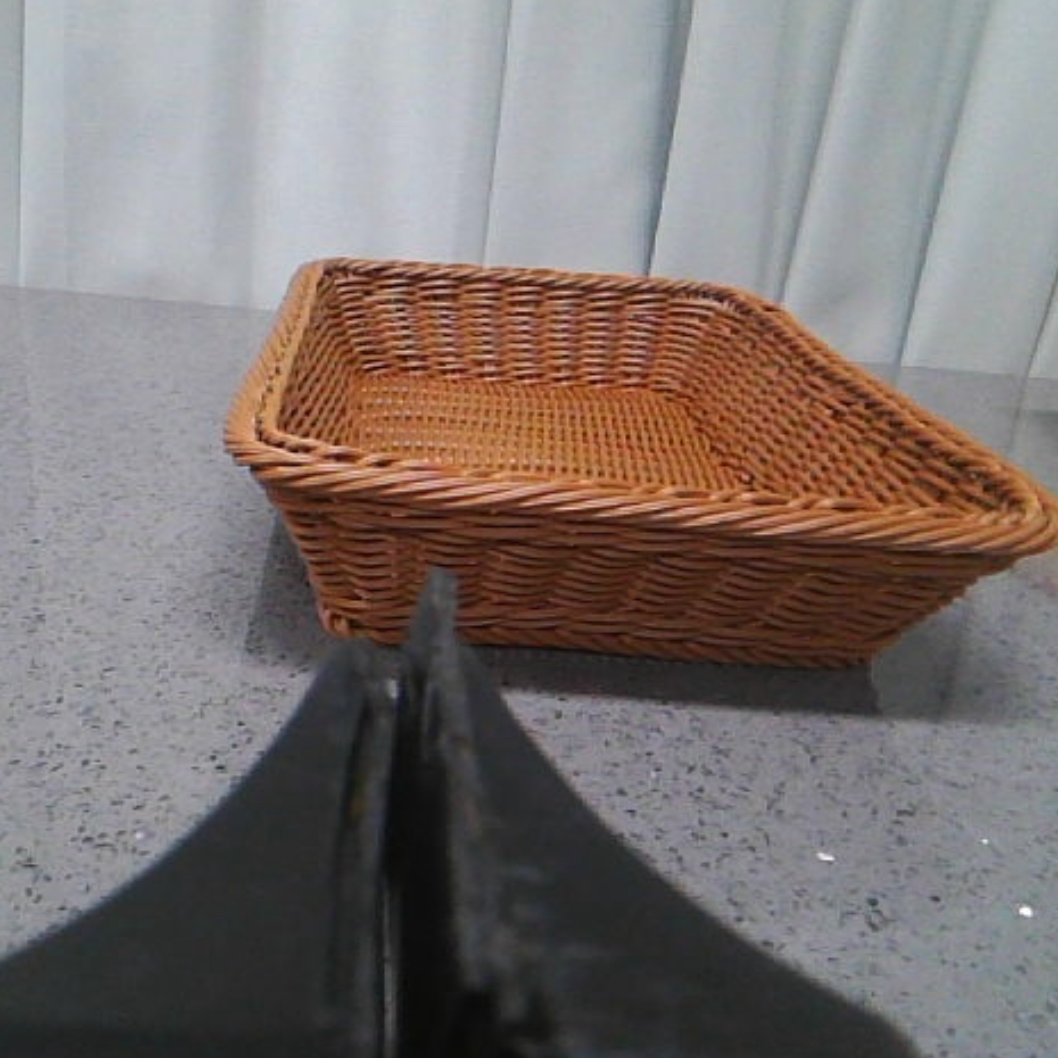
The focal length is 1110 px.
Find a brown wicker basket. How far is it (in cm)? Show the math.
Position in the image: (640, 554)
Edges: (225, 442), (1043, 488)
Size in pixels = √((1043 − 225)² + (488 − 442)²) = 819 px
Physical size ≈ 24.2 cm
Distance = focal length × physical size ÷ size in pixels = 1110 × 24.2 ÷ 819 = 32.8 cm
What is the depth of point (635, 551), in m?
0.306
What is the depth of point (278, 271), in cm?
77.9
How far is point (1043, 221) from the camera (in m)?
0.764
